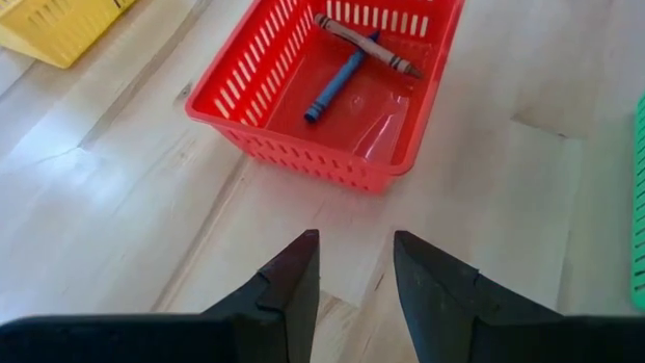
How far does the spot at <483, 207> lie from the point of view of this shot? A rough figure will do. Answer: 18 cm.
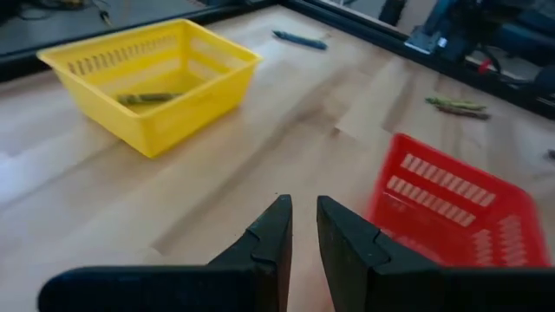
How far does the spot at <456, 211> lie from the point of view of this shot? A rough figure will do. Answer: 24 cm.
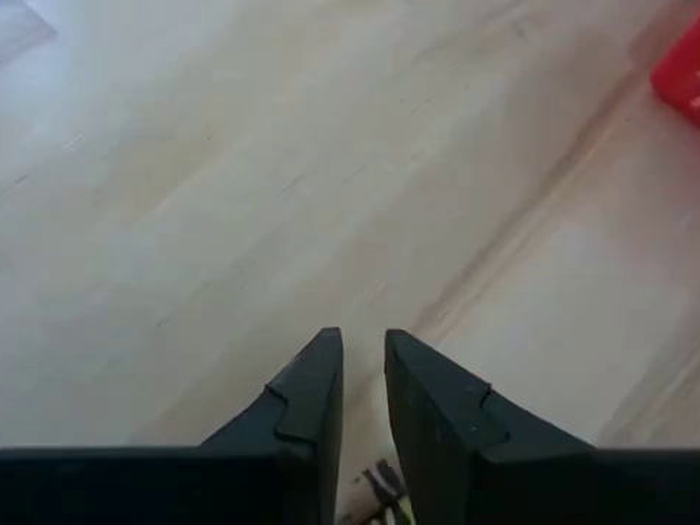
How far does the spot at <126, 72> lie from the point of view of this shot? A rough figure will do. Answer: 14 cm.
